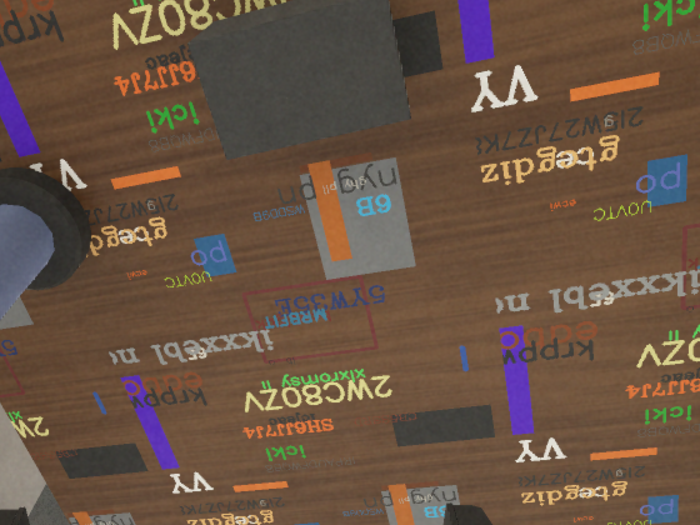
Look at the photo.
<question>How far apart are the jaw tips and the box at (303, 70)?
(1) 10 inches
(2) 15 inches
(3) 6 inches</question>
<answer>(1)</answer>
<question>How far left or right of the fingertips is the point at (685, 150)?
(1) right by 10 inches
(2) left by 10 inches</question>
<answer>(1)</answer>
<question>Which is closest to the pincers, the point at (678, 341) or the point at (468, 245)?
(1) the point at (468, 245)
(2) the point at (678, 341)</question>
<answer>(1)</answer>
